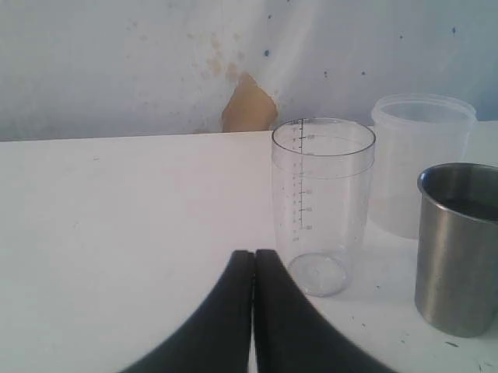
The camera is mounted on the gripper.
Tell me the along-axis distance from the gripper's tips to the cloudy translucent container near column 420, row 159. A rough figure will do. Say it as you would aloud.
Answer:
Twenty-five centimetres.
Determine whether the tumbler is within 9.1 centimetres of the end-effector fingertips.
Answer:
No.
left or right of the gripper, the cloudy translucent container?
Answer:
Right.
